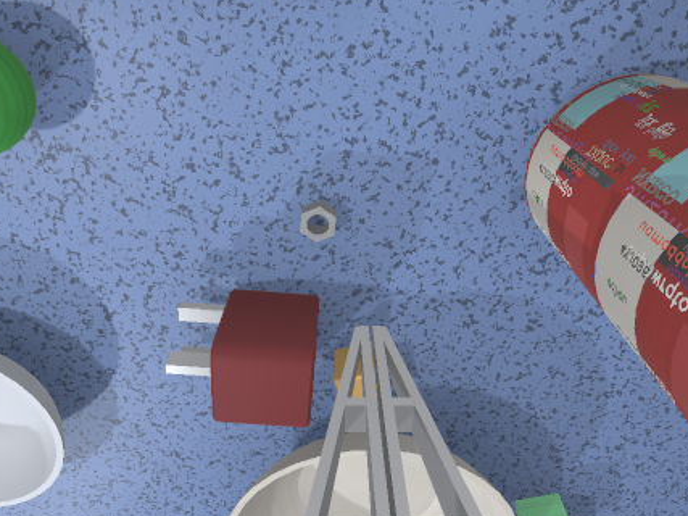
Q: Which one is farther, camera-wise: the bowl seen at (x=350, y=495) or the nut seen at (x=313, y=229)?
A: bowl
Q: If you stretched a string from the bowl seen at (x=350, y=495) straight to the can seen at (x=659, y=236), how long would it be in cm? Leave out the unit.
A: 21.3
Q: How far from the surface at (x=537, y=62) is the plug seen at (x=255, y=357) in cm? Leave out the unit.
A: 13.6
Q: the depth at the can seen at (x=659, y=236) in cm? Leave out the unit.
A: 11.1
